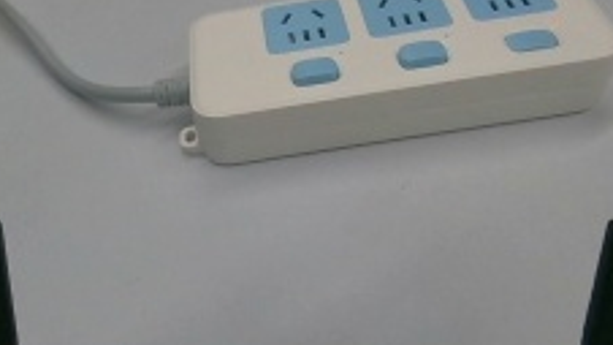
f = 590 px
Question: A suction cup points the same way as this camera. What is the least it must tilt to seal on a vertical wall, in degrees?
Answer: 48

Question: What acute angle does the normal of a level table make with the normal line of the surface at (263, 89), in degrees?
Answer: 1

